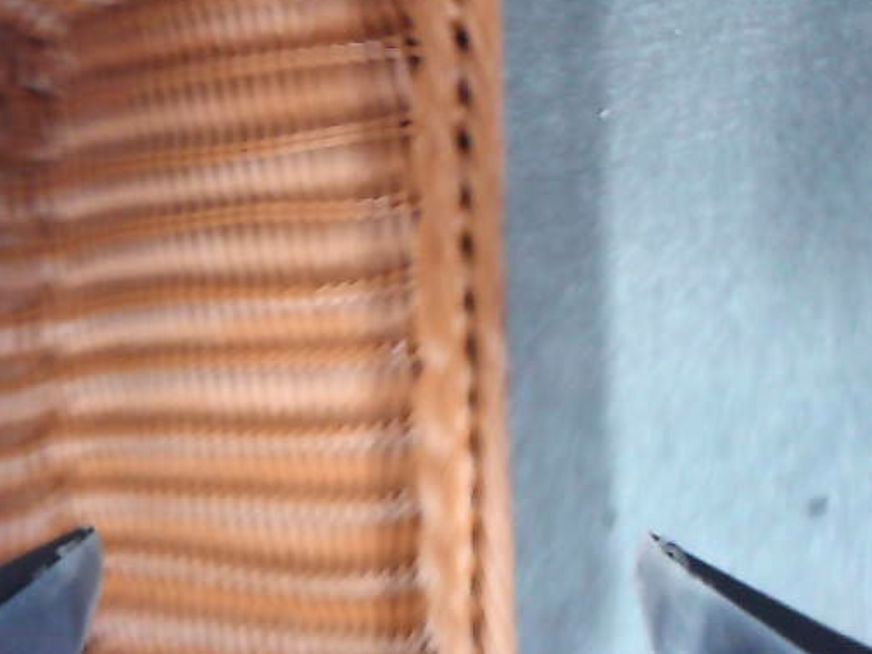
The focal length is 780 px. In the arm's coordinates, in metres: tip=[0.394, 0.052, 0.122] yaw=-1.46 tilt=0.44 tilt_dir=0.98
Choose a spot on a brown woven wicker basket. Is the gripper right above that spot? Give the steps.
Brown woven wicker basket: at (173, 242)
Going straight down, the gripper lands at: (453, 496)
Error right in the picture ≈ -0.105 m
Error up in the picture ≈ 0.064 m
Picture right, in the arm's axes = (cos(yaw), sin(yaw)) = (cos(-1.46), sin(-1.46)) = (0.111, -0.994)
Picture up, in the arm's axes = (-sin(yaw), cos(yaw)) = (0.994, 0.111)
Move = error right × picture right + error up × picture up = -0.105 × (0.111, -0.994) + 0.064 × (0.994, 0.111) = (0.052, 0.111) m
New position = tip + move = (0.394, 0.052) + (0.052, 0.111) = (0.446, 0.163) m
Length of the move = √(0.052² + 0.111²) = 0.123 m
Lined up (within 0.02 m)? 0.123 ≥ 0.02, so no
